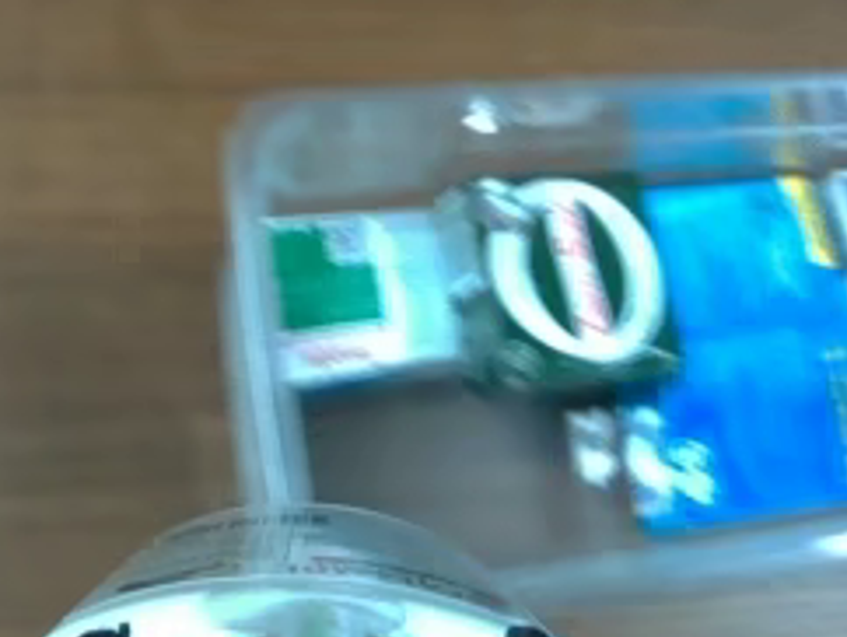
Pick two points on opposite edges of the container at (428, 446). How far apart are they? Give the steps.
True size ≈ 16.6 cm
Edge pixels: (767, 77), (785, 563)
Size in the image = √((785 − 767)² + (563 − 77)²) = 486 px
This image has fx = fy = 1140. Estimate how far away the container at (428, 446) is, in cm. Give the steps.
Depth = focal length × true size ÷ size in the image = 1140 × 16.6 ÷ 486 = 38.9 cm
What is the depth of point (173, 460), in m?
0.352
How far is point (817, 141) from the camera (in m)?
0.383
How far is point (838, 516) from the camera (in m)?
0.396
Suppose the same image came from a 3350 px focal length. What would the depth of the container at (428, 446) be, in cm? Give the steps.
Depth = focal length × true size ÷ size in the image = 3350 × 16.6 ÷ 486 = 114.4 cm
